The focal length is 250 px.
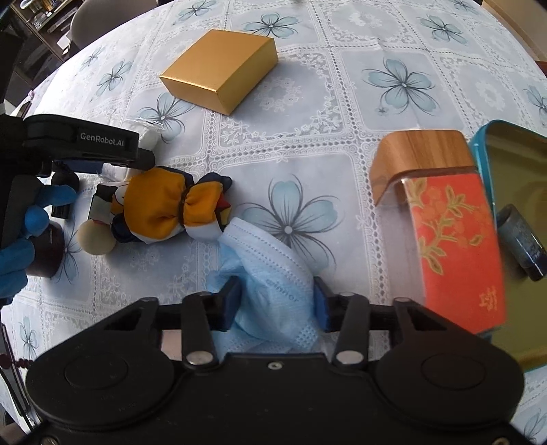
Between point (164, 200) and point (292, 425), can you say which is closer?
point (292, 425)

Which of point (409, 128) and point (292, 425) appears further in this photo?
point (409, 128)

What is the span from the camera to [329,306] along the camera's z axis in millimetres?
101

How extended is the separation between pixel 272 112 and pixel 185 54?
121mm

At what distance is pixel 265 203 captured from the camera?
19.7cm

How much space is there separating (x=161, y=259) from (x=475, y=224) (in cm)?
22.5

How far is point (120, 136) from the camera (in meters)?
0.133

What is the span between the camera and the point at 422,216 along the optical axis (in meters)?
0.113

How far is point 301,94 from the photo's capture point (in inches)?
8.68

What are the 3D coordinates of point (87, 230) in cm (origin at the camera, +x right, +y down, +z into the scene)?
(-16.7, 0.6, 18.1)

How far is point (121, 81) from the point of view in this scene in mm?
286

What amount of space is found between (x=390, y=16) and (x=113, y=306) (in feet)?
1.589

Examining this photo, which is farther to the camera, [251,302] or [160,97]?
[160,97]

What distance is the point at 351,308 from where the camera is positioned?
0.087m

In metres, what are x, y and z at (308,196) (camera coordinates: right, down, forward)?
(0.025, -0.020, 0.193)

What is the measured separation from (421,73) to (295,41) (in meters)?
0.148

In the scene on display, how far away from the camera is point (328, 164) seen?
197mm

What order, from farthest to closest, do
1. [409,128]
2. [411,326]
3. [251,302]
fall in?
[409,128], [251,302], [411,326]

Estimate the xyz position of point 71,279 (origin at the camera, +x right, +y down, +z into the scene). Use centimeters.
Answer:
(-22.8, 6.3, 21.2)

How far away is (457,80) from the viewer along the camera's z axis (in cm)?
20.2

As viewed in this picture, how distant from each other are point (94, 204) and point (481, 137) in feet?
1.060

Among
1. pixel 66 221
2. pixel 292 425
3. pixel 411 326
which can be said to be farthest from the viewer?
pixel 66 221

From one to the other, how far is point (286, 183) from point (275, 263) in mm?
86
